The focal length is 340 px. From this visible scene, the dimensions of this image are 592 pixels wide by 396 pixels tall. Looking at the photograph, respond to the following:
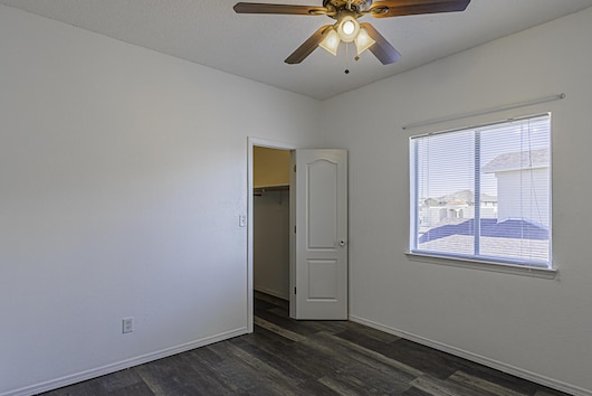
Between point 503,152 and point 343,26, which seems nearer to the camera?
point 343,26

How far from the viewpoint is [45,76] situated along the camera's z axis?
8.58ft

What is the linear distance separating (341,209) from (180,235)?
1.83 m

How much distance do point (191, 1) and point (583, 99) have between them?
9.40ft

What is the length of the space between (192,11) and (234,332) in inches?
117

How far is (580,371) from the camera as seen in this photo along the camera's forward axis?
89.5 inches

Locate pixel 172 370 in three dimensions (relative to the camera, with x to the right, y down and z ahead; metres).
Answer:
(-1.02, 1.44, 2.84)

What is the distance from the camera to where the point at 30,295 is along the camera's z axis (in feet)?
8.23

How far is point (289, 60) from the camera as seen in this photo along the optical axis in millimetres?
2373

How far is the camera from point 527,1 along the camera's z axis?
2.26 meters

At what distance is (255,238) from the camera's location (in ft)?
17.9

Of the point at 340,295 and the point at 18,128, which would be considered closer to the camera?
the point at 18,128

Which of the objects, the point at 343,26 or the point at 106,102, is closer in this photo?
the point at 343,26

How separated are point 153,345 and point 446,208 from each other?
298 centimetres

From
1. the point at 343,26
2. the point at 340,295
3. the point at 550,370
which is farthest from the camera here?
the point at 340,295

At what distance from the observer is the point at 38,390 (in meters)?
2.50

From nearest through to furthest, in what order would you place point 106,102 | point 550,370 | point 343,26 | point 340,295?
point 343,26
point 550,370
point 106,102
point 340,295

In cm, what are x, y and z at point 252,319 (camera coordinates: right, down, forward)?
(-48, 137, 381)

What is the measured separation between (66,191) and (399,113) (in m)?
3.08

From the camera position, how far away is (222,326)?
11.5 ft

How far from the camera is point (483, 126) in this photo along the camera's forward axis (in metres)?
2.88

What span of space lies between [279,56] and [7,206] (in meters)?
2.43

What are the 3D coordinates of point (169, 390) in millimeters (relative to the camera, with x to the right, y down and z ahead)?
(-934, 1431, 2521)
